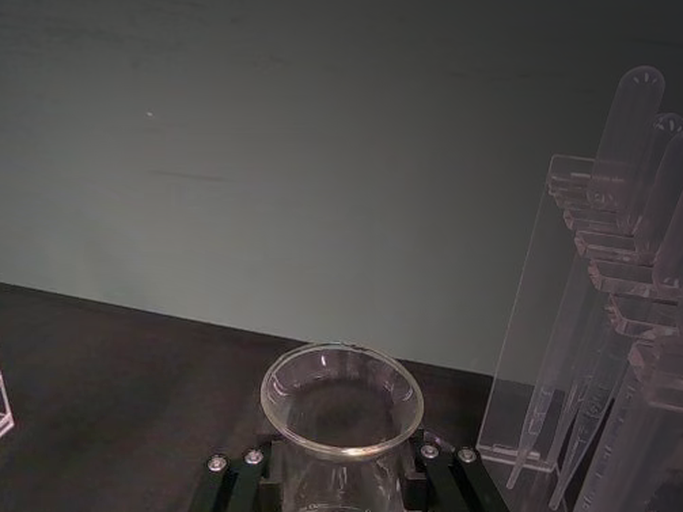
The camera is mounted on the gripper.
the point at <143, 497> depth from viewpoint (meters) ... 0.284
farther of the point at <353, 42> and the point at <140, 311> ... point at <353, 42>
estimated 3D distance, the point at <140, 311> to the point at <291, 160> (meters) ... 0.364
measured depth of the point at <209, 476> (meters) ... 0.129
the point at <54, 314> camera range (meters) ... 0.413
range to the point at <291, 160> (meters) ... 0.730
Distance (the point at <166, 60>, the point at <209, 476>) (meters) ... 0.679
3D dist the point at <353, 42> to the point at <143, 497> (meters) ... 0.538
